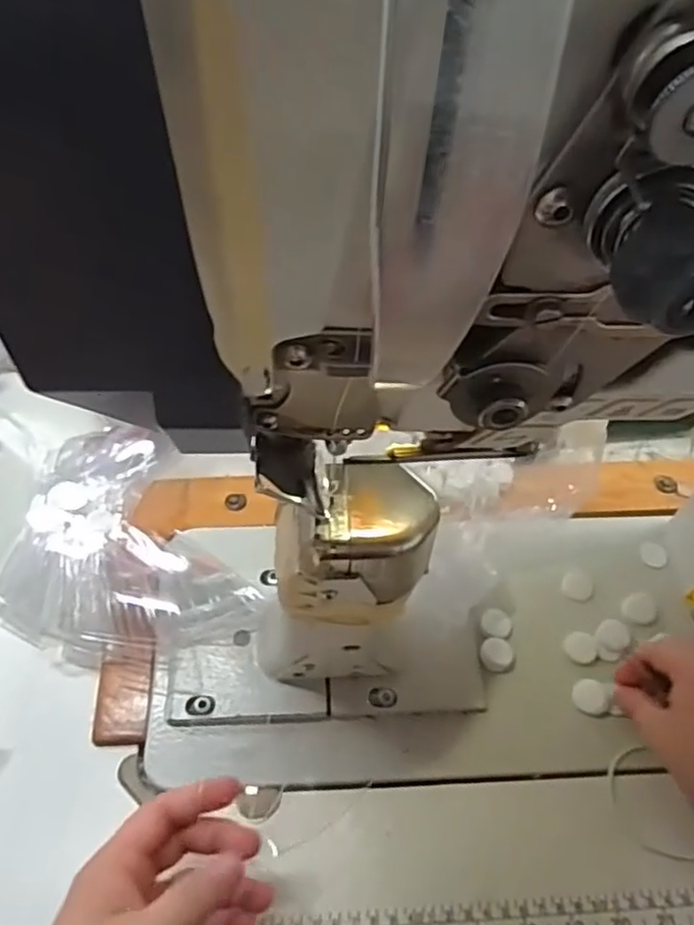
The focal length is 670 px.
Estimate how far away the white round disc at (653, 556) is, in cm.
50.3
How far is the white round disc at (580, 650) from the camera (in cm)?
45.1
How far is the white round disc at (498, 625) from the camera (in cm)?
46.1
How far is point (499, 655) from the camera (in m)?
0.442
